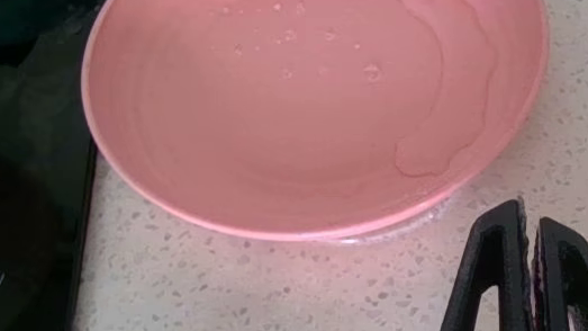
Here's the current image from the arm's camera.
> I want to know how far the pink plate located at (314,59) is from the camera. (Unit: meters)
Estimated at 0.362 meters.
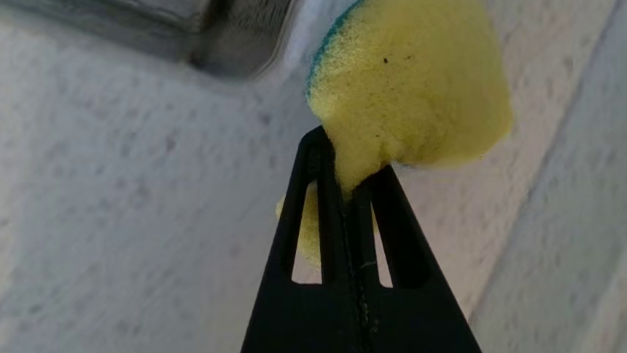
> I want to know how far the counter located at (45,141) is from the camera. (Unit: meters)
Estimated at 0.126 meters.
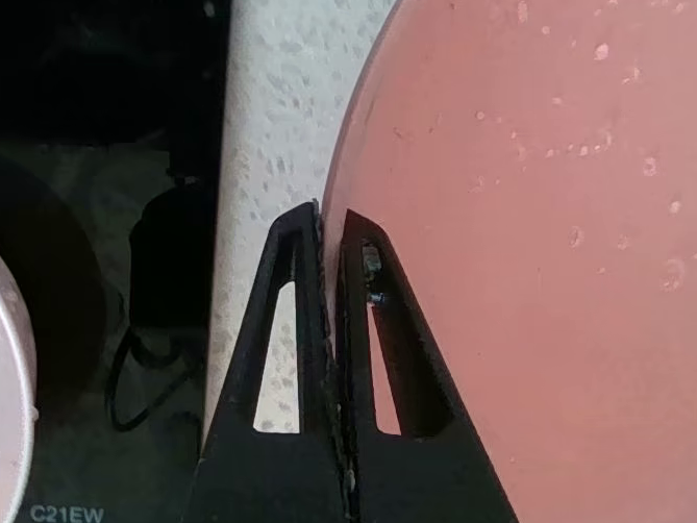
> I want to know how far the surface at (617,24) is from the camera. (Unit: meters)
Estimated at 0.179 meters.
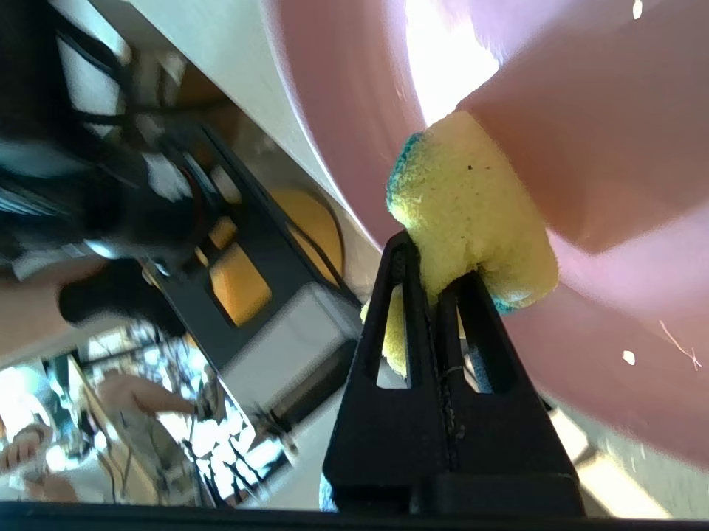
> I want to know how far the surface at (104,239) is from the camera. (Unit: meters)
Estimated at 0.372 meters.
